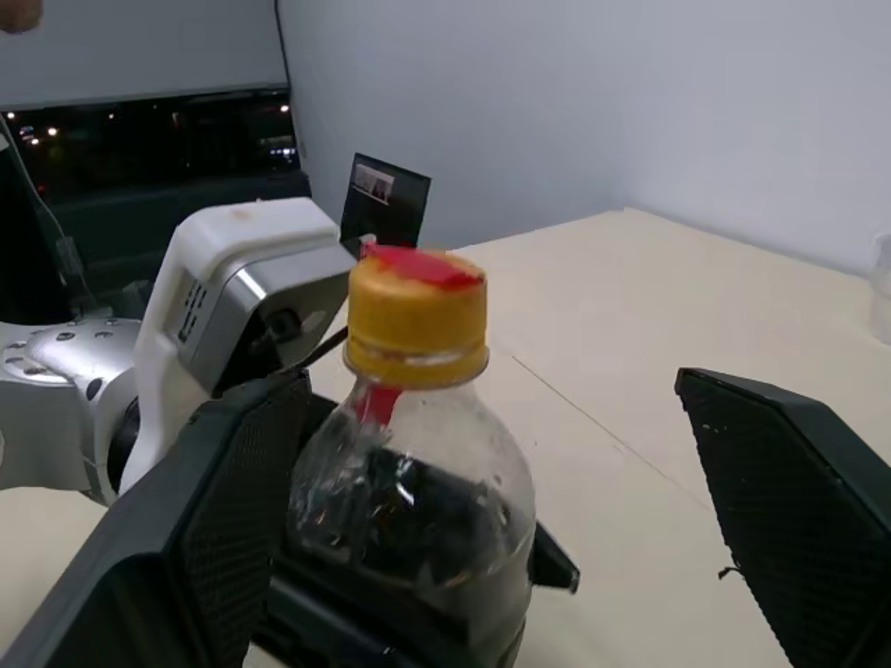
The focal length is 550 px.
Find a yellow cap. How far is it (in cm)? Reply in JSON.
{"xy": [415, 317], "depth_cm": 10.0}
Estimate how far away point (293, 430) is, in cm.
9.4
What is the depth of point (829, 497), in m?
0.064
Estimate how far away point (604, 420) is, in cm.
41.5
